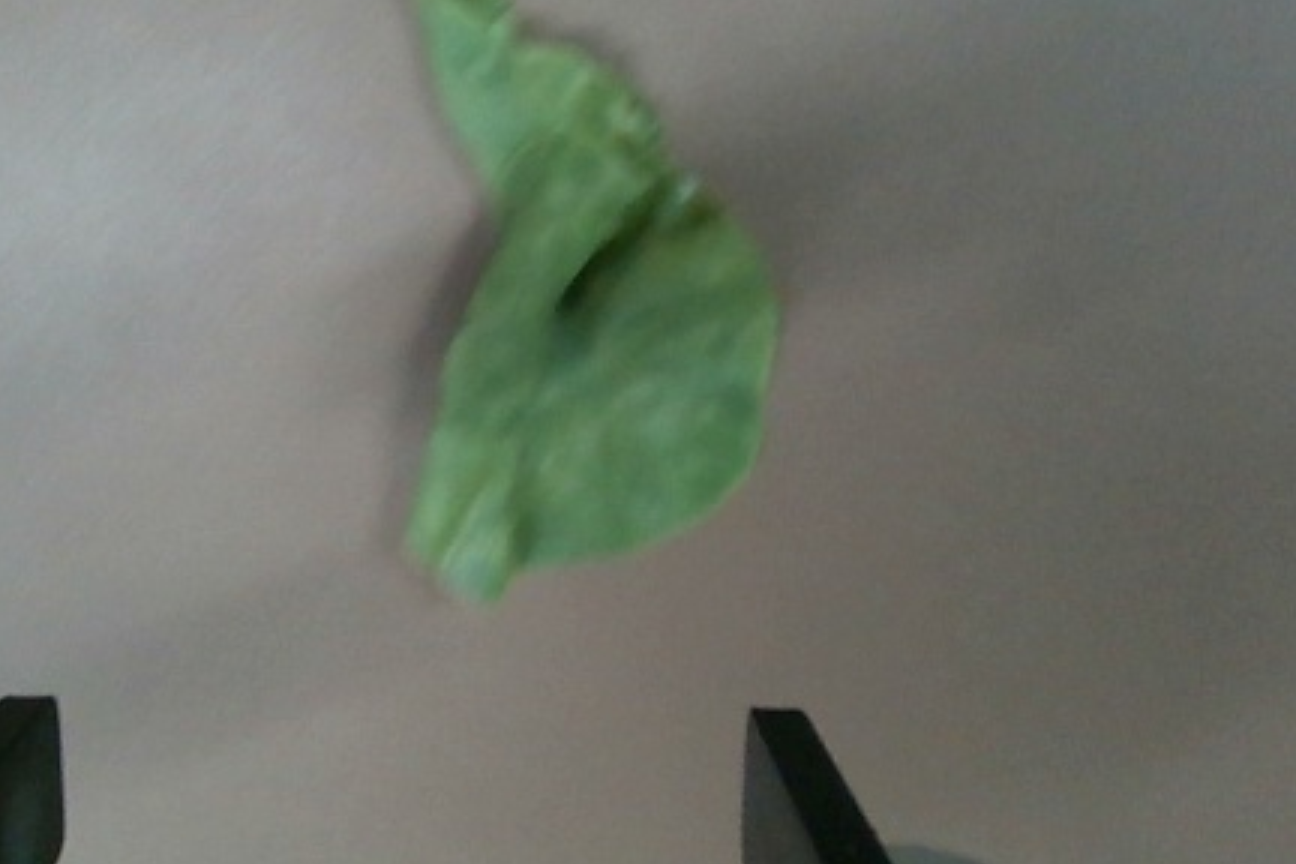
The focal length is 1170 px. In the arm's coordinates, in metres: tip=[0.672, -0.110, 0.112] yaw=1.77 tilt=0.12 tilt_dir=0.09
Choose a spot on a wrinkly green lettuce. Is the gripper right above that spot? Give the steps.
Wrinkly green lettuce: pixel (604, 373)
Spot straight below the gripper: (438, 498)
Error right in the picture ≈ 0.038 m
Error up in the picture ≈ 0.029 m
Picture right, in the arm's axes = (cos(yaw), sin(yaw)) = (cos(1.77), sin(1.77)) = (-0.198, 0.980)
Picture up, in the arm's axes = (-sin(yaw), cos(yaw)) = (-0.980, -0.198)
Move = error right · picture right + error up · picture up = 0.038 · (-0.198, 0.980) + 0.029 · (-0.980, -0.198) = (-0.036, 0.031) m
Goal = tip + move = (0.672, -0.110) + (-0.036, 0.031) = (0.636, -0.079) m
Length of the move = √((-0.036)² + 0.031²) = 0.048 m
Lined up (within 0.02 m)? 0.048 ≥ 0.02, so no
